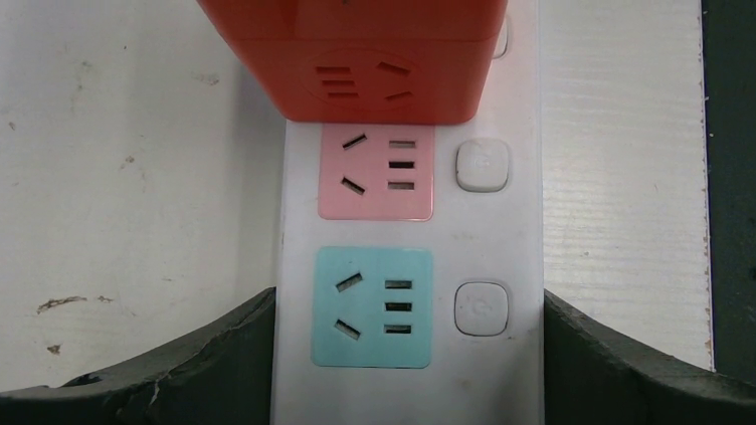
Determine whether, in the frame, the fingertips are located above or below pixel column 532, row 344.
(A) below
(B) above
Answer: (B)
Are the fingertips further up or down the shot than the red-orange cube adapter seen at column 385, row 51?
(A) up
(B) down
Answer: (B)
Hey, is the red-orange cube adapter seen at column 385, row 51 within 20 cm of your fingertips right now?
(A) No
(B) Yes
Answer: (B)
